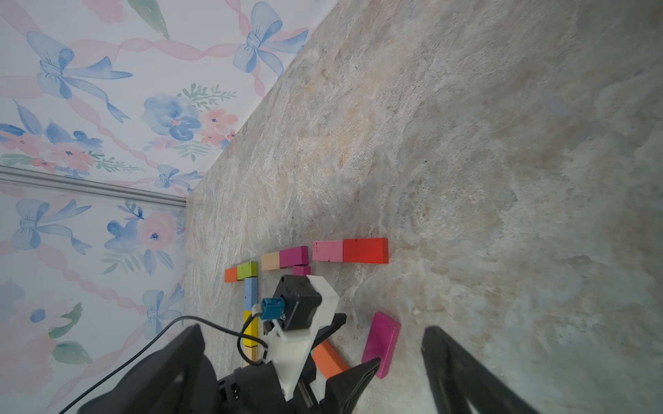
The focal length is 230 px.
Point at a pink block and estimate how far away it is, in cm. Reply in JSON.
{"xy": [385, 328], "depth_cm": 27.5}
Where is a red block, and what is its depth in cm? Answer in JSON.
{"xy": [362, 250], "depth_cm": 30.7}
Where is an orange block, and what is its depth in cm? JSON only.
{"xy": [330, 363], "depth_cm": 31.5}
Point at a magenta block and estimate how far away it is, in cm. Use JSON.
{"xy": [293, 256], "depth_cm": 40.3}
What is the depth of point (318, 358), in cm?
33.1
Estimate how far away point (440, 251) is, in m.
0.257
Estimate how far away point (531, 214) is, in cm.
21.0
